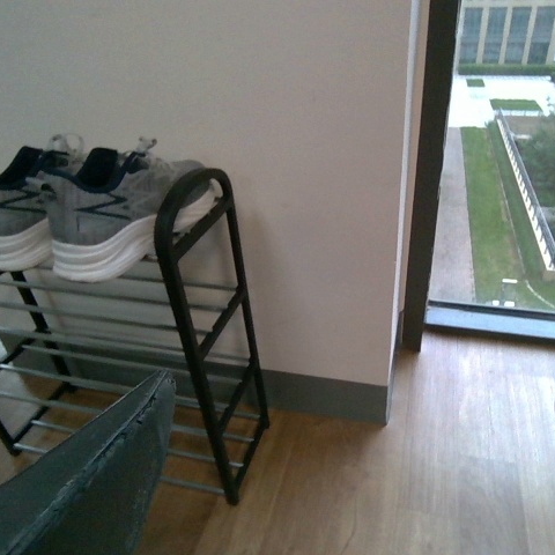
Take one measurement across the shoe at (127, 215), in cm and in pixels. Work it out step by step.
Physical span ≈ 12.9 cm
Opposite edges: (112, 149), (138, 261)
Apparent span = √((138 - 112)² + (261 - 149)²) = 115 px
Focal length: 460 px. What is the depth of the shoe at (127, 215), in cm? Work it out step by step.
Distance = focal length · physical span / apparent span = 460 · 12.9 / 115 = 51.6 cm
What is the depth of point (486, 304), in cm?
112.4
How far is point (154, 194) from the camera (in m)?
0.521
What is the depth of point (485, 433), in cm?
90.1
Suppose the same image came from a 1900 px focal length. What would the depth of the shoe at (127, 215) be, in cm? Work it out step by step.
Distance = focal length · physical span / apparent span = 1900 · 12.9 / 115 = 213.1 cm
